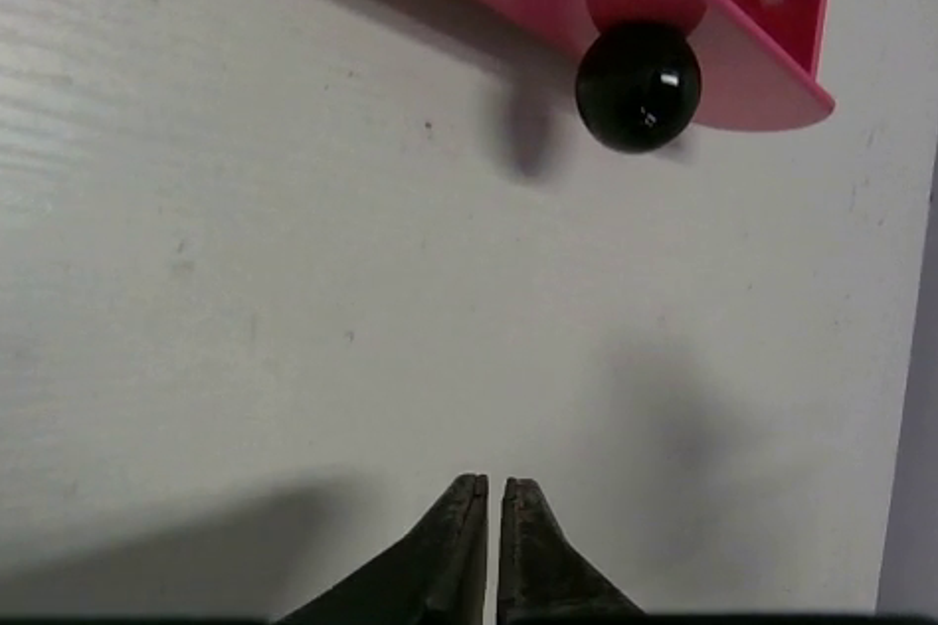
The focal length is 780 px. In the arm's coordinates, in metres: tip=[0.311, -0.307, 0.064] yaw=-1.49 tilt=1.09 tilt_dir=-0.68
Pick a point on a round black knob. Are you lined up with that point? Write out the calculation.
Round black knob: at (642, 72)
Where the gripper would land if lowered vertically: (334, 457)
Error right in the picture ≈ 0.060 m
Error up in the picture ≈ 0.088 m
Picture right, in the arm's axes = (cos(yaw), sin(yaw)) = (cos(-1.49), sin(-1.49)) = (0.081, -0.997)
Picture up, in the arm's axes = (-sin(yaw), cos(yaw)) = (0.997, 0.081)
Move = error right × picture right + error up × picture up = 0.060 × (0.081, -0.997) + 0.088 × (0.997, 0.081) = (0.093, -0.053) m
Goal = tip + move = (0.311, -0.307) + (0.093, -0.053) = (0.404, -0.360) m
Distance to move = √(0.093² + (-0.053)²) = 0.107 m
Lined up (within 0.02 m)? 0.107 ≥ 0.02, so no
